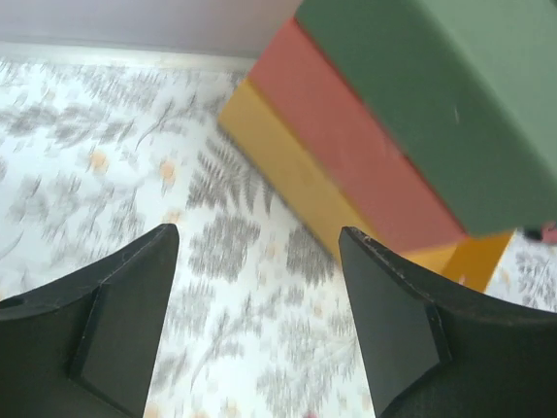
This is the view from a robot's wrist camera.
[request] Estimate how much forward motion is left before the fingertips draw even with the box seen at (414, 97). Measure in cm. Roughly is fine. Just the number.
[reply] 11
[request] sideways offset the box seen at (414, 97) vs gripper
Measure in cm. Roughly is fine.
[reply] right by 9
